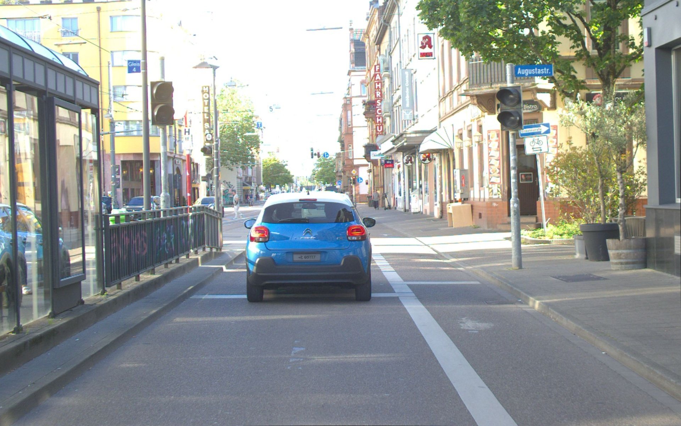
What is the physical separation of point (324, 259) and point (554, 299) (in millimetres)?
2961

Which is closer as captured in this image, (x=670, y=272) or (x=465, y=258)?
(x=670, y=272)

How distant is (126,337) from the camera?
1189cm

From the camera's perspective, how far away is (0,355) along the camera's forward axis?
9.34 metres

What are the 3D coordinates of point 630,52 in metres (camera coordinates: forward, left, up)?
(30.18, -7.26, 3.84)

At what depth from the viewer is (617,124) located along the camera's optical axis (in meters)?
19.0

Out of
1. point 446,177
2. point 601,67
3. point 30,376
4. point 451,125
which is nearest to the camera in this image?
point 30,376

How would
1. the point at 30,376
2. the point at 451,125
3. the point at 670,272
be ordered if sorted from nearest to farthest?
1. the point at 30,376
2. the point at 670,272
3. the point at 451,125

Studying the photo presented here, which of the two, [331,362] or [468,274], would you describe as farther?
[468,274]

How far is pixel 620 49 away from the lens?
99.9 feet

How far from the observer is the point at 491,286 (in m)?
18.6

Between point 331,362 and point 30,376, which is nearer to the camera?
point 30,376

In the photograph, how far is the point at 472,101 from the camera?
42740 mm

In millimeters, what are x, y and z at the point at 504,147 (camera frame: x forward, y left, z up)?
(37232, -5104, 1852)

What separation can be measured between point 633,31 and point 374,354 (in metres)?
26.7

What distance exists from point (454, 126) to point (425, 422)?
39.3 m

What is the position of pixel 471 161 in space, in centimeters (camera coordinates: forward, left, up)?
(4490, -491, 174)

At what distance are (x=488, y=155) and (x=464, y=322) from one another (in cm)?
2673

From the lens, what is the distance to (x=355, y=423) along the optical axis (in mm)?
7925

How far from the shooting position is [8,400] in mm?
8423

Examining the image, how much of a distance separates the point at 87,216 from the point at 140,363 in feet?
9.12

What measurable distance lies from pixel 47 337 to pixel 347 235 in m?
5.87

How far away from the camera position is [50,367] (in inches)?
391
